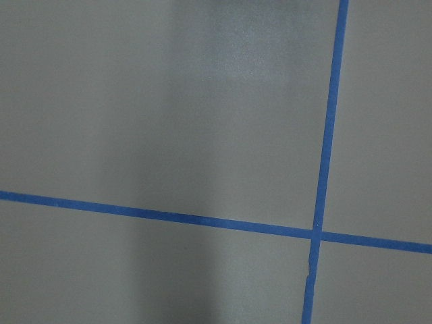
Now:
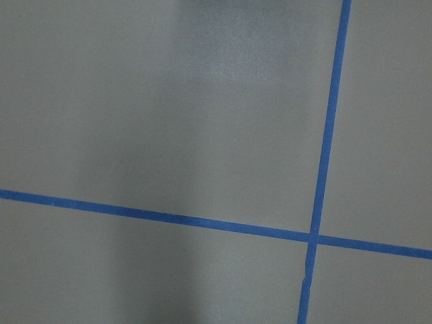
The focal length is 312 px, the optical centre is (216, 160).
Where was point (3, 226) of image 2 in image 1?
[9, 228]
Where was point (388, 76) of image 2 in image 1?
[390, 67]
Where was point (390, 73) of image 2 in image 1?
[392, 63]
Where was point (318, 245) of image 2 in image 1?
[321, 241]
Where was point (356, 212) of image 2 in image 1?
[359, 207]
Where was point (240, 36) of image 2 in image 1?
[237, 31]
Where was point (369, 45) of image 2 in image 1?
[370, 35]
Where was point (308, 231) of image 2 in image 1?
[311, 228]
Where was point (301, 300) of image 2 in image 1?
[305, 297]
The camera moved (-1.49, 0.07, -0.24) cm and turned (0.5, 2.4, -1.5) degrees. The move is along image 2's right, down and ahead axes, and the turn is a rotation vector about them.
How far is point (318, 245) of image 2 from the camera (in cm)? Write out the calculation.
Same point in image 1: (321, 241)
Lens distortion: small
With the camera's turn undone = (321, 241) rotated by (-0.5, -2.4, 1.5) degrees = (305, 245)
Parallax in x = 305 − 318 = -13 px
Pixels from centre = 305 − 216 = 89 px
Depth = (focal length × move right − pixels from centre × move ahead) / parallax = (312 × (-1.49) − 89 × (-0.24)) / (-13) = (-464.88 − (-21.36)) / (-13) = -443.52 / (-13) = 34.1 cm
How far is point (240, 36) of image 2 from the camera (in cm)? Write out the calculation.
Same point in image 1: (237, 31)
Lens distortion: small
With the camera's turn undone = (237, 31) rotated by (-0.5, -2.4, 1.5) degrees = (227, 35)
Parallax in x = 227 − 240 = -13 px
Pixels from centre = 227 − 216 = 11 px
Depth = (focal length × move right − pixels from centre × move ahead) / parallax = (312 × (-1.49) − 11 × (-0.24)) / (-13) = (-464.88 − (-2.64)) / (-13) = -462.24 / (-13) = 35.6 cm
